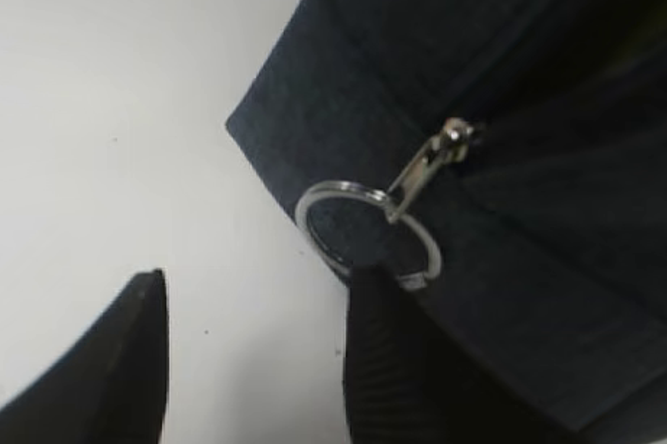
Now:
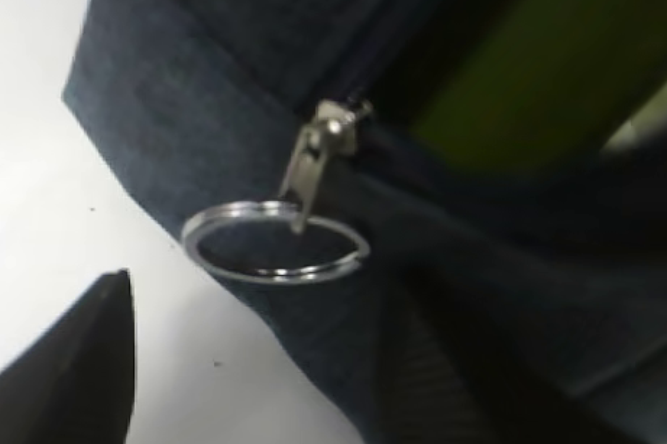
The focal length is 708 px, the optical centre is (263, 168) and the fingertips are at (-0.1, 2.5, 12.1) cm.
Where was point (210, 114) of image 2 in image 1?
[357, 133]
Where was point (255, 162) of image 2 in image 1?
[381, 171]
